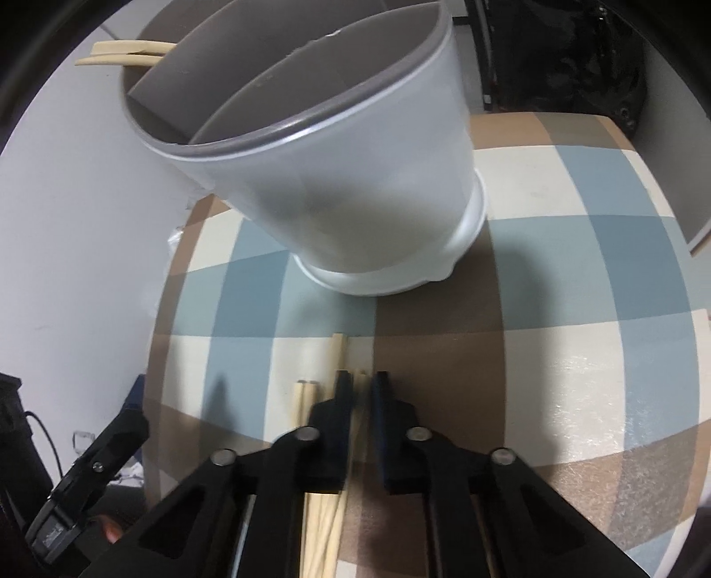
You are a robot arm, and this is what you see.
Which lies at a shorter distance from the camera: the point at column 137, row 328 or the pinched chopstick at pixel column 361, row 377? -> It's the pinched chopstick at pixel column 361, row 377.
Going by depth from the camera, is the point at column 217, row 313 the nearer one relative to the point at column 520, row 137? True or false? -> false
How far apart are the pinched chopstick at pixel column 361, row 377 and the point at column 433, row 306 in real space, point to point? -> Just about 0.049 metres.
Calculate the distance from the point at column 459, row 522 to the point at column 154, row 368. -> Just about 0.270 metres.
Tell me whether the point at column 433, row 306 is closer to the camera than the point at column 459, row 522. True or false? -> false
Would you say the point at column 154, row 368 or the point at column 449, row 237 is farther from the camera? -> The point at column 154, row 368, I'd say.
